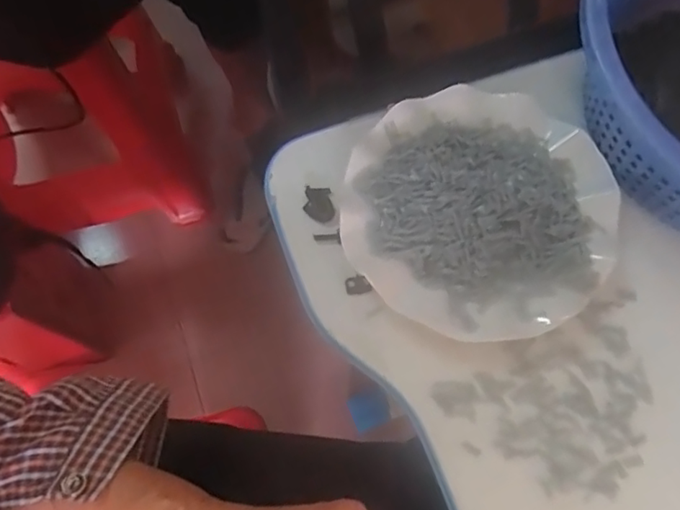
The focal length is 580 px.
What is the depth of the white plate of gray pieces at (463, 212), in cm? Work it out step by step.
Edge pixels: (340, 212), (619, 212)
True span ≈ 19.3 cm
Span in the image = 619 - 340 = 279 px
Depth = focal length × true span / span in the image = 580 × 19.3 / 279 = 40.1 cm
